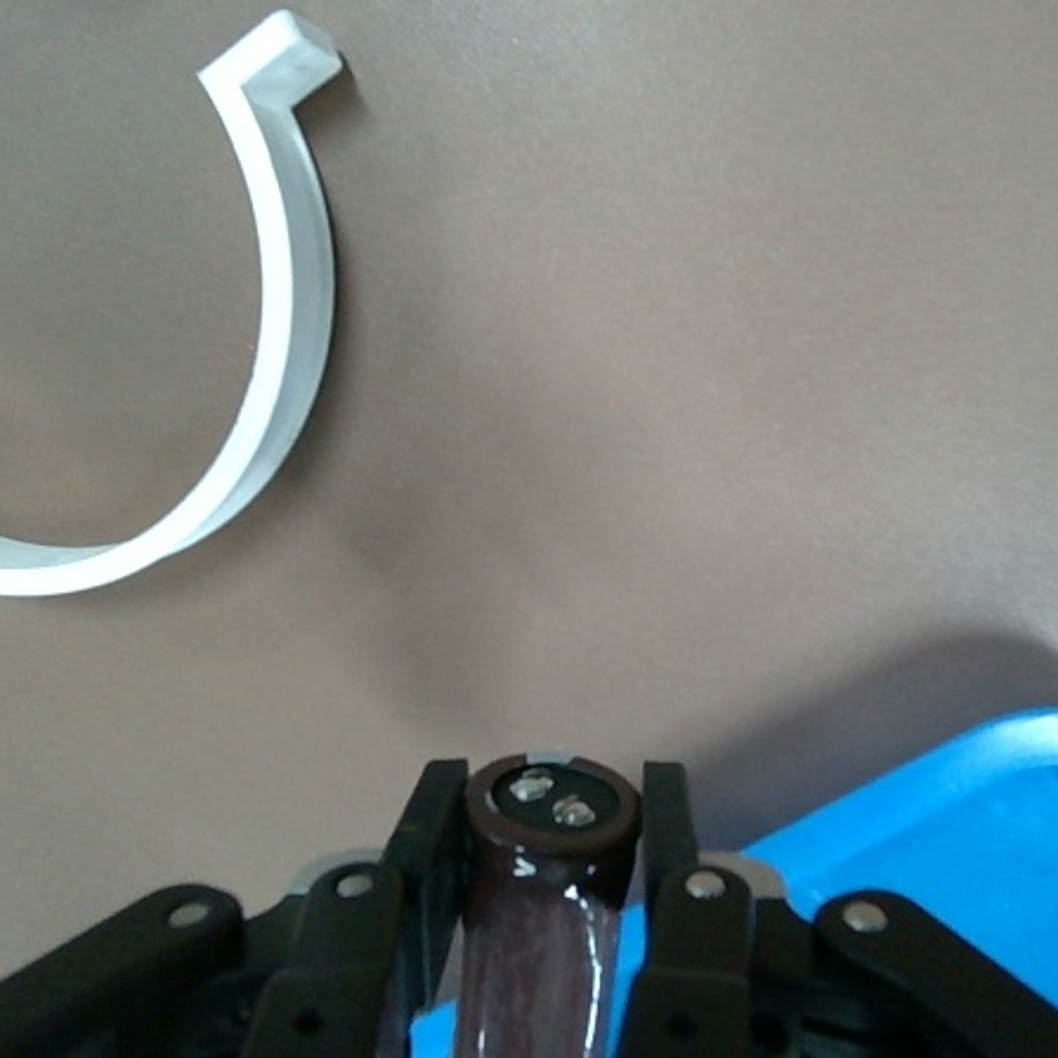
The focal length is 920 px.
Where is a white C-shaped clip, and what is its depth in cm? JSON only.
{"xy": [284, 60], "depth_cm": 20.6}
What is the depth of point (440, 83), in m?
0.223
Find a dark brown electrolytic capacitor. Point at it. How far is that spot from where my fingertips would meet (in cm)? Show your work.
Where the fingertips would meet: pixel (552, 847), depth ~ 16.4 cm
Dark brown electrolytic capacitor: pixel (551, 820), depth ~ 13.7 cm
Forward = object depth - fingertip depth = 13.7 - 16.4 = -2.7 cm
Right of the fingertips ~ 0.2 cm
Down from the fingertips ~ -1.4 cm
Distance = sqrt(forward**2 + right**2 + down**2) = sqrt((-2.7)**2 + 0.2**2 + (-1.4)**2) = 3.0 cm
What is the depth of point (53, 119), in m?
0.234
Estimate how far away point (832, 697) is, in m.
0.241
